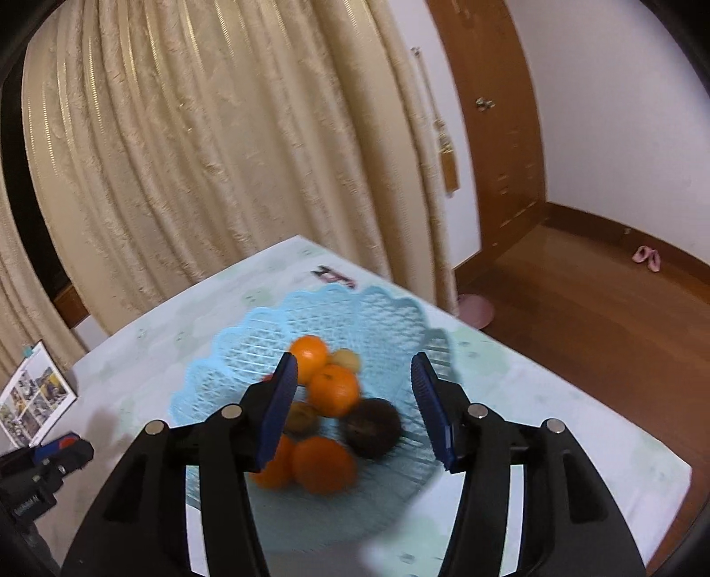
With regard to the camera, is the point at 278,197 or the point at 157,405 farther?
the point at 278,197

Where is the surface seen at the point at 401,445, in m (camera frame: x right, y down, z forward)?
(0.031, 0.094, 0.146)

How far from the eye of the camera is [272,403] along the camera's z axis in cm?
8.3

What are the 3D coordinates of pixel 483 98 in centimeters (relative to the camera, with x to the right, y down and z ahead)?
(69.2, -101.3, 104.3)

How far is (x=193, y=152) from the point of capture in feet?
1.777

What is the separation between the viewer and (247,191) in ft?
2.297

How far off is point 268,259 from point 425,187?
0.605 m

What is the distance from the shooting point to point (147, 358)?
0.339 m

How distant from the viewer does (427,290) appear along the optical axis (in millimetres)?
1030

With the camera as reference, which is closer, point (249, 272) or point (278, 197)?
point (249, 272)

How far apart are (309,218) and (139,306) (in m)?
0.573

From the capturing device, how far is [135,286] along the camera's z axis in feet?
1.846

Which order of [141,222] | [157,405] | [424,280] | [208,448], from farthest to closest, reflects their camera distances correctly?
[424,280], [141,222], [157,405], [208,448]

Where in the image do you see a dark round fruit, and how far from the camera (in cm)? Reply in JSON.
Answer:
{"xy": [372, 426], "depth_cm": 14.9}

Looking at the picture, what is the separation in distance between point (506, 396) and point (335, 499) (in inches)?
5.27

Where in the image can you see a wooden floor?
(599, 328)

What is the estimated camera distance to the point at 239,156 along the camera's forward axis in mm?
648

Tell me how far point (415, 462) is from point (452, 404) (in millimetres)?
72

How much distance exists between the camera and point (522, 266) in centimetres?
145.6
